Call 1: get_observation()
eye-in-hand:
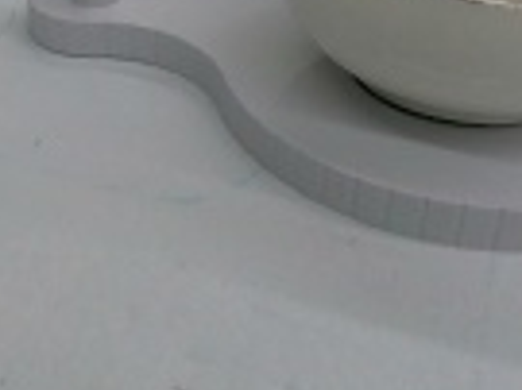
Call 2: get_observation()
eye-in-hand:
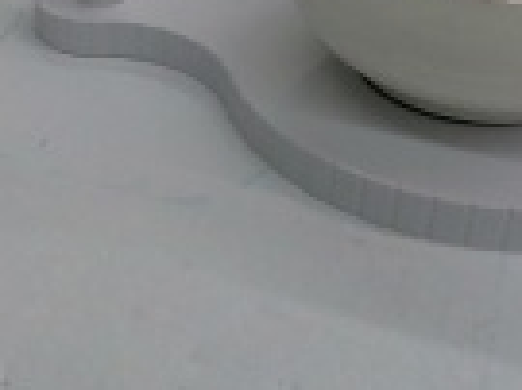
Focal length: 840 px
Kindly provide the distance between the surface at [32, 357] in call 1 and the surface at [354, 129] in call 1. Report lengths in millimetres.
125
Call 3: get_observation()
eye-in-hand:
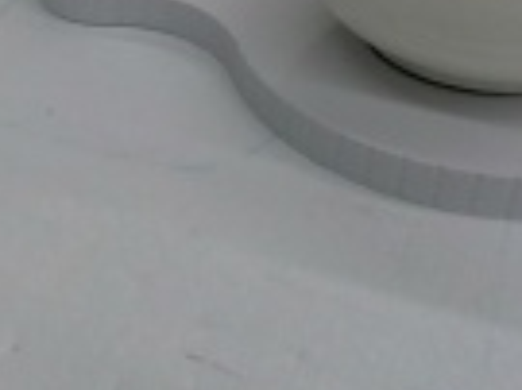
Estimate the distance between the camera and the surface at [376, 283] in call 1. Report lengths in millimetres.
244
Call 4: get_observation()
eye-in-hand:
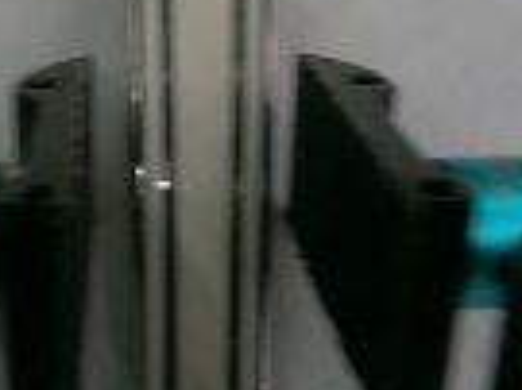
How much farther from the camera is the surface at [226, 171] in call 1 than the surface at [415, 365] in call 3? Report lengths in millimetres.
62
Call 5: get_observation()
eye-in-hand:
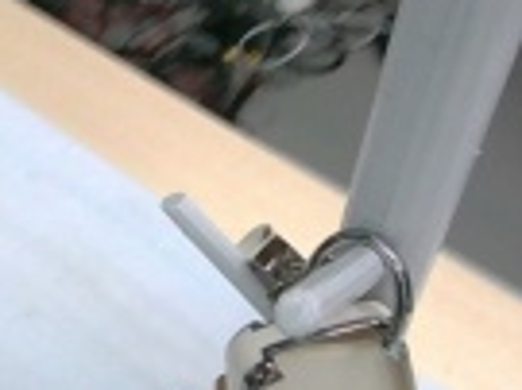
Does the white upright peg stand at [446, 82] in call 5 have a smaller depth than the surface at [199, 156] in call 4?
No.
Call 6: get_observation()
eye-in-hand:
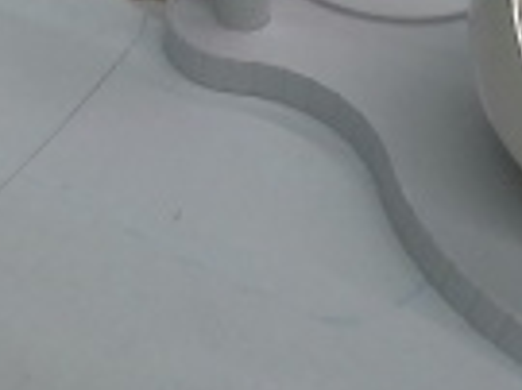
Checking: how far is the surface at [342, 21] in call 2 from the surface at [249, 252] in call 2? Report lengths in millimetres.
74
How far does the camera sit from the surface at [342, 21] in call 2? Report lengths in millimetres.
254
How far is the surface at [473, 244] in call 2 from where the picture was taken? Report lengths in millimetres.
255
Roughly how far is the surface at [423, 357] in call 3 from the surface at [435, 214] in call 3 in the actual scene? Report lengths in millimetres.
53
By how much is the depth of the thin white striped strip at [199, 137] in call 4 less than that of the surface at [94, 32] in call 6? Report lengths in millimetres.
235
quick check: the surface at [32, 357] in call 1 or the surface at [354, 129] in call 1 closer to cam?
surface at [32, 357] in call 1
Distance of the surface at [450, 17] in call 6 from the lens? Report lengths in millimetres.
324
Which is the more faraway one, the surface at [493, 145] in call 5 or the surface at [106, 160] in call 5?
surface at [493, 145] in call 5
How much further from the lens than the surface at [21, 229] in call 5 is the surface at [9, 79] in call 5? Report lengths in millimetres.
86
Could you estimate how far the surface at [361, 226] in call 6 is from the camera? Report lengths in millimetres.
276
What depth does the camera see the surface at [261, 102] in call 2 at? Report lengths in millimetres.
284
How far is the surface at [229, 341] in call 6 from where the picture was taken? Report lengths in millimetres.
244
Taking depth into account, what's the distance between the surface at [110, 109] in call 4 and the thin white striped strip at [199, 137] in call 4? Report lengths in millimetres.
17
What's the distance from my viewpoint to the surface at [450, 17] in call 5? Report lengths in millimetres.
139
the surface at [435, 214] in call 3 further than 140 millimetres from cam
Yes.
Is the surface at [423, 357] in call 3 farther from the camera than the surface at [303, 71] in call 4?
Yes.
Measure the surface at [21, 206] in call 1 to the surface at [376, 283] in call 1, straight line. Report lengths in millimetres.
107
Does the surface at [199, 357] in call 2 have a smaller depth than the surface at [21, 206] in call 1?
Yes.
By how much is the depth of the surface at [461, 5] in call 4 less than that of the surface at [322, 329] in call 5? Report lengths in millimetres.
47
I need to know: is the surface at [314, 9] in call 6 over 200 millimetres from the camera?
Yes.
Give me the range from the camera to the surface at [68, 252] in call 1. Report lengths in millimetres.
242
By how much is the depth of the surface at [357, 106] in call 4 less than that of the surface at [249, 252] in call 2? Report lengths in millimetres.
162
